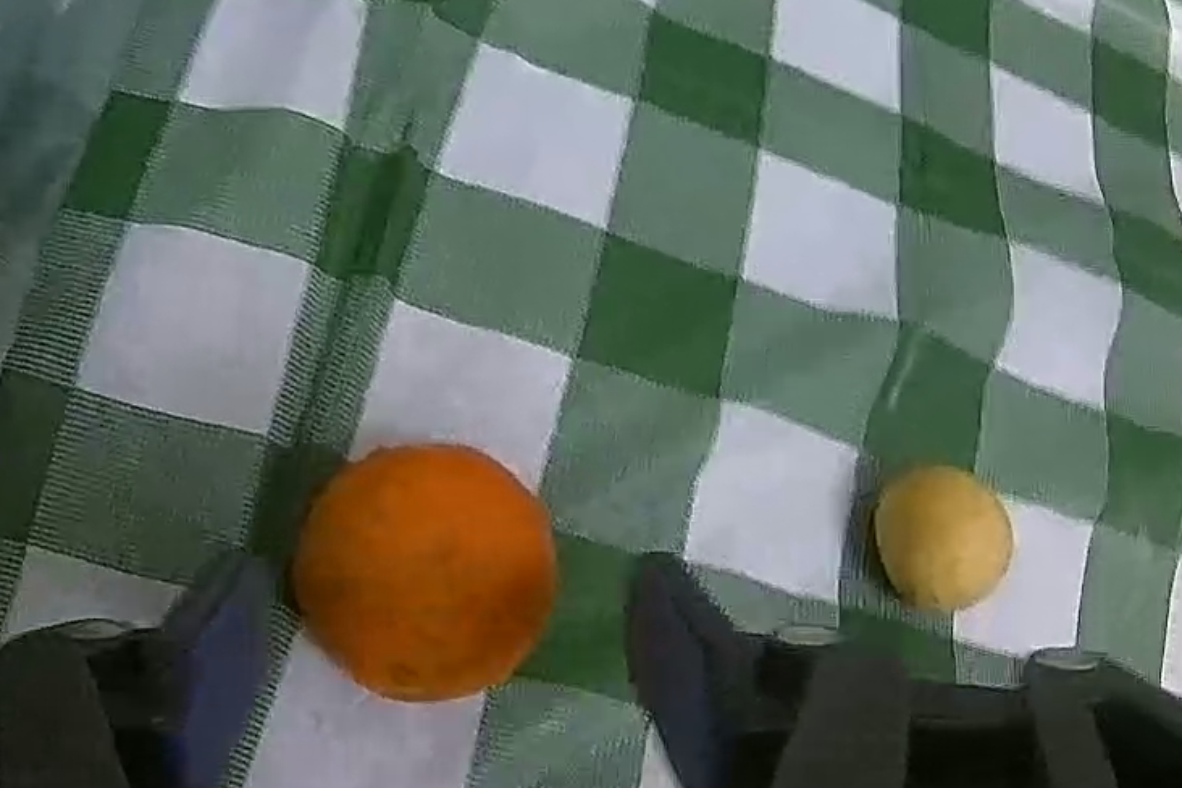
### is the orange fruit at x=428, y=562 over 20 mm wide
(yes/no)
Yes

